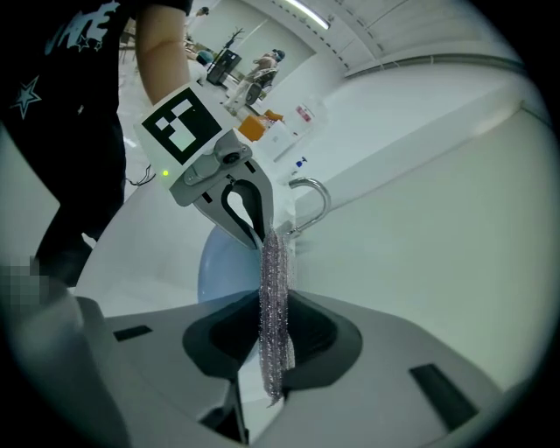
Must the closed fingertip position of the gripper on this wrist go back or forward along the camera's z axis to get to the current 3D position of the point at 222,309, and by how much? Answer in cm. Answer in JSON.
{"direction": "back", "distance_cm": 3.9}

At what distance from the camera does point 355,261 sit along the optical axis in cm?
43.8

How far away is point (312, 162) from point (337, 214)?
0.367 metres

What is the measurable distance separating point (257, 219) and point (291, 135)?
1435 millimetres

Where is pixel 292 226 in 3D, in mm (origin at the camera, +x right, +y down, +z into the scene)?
(45, 4, 373)

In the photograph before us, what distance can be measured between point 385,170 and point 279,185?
53.1 centimetres

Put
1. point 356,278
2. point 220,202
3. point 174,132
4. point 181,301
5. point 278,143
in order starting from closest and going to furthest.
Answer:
point 174,132 < point 220,202 < point 181,301 < point 356,278 < point 278,143

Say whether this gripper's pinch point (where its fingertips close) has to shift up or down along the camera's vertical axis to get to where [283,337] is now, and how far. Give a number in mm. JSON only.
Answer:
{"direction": "down", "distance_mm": 32}

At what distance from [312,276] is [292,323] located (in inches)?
19.51

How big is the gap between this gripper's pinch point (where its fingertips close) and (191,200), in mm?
121

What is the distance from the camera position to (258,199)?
0.571 ft

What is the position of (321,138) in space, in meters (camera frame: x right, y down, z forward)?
(0.334, -0.646, 0.860)

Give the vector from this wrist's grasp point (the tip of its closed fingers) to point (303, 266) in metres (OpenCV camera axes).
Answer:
(0.131, 0.145, 0.497)

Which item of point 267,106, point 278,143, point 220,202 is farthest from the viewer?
point 267,106

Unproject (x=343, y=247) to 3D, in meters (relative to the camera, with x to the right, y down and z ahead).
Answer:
(0.274, 0.092, 0.506)

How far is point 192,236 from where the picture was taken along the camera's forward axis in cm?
30.3

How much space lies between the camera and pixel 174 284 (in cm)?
22.8

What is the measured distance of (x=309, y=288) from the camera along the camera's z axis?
1.696 ft

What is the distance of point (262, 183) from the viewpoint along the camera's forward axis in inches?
6.63

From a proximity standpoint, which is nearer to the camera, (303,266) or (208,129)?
(208,129)

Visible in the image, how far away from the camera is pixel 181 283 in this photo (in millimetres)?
241

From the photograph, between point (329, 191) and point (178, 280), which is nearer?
point (178, 280)

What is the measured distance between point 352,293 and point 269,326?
43.0 cm

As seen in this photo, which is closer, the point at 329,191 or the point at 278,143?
the point at 329,191

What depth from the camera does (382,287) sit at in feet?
1.062

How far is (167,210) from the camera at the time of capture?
0.276m

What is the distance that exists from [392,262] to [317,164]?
23.88 inches
